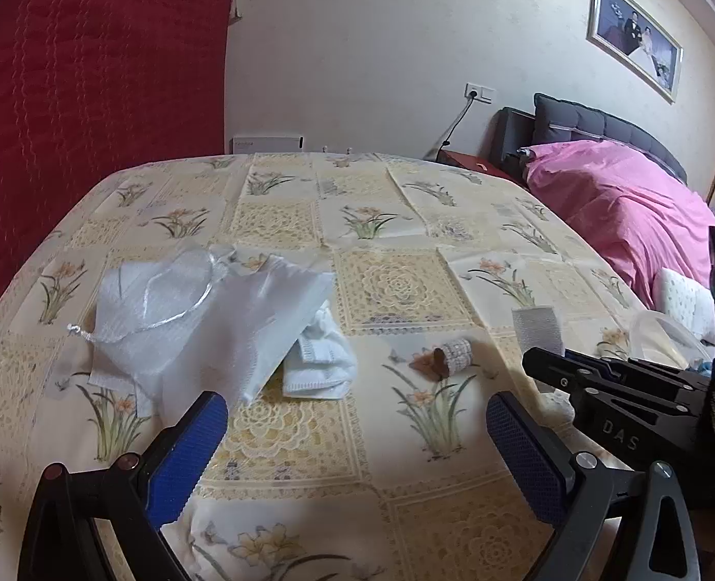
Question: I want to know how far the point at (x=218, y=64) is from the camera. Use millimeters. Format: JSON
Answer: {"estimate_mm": 1150}

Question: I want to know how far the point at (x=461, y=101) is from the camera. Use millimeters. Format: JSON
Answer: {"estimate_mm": 1465}

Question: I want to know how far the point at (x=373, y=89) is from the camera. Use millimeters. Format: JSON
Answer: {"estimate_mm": 1432}

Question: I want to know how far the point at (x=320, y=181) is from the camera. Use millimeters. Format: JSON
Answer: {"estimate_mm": 386}

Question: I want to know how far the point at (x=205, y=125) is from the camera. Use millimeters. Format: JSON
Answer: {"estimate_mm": 1187}

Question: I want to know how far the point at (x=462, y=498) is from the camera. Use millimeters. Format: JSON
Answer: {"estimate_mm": 128}

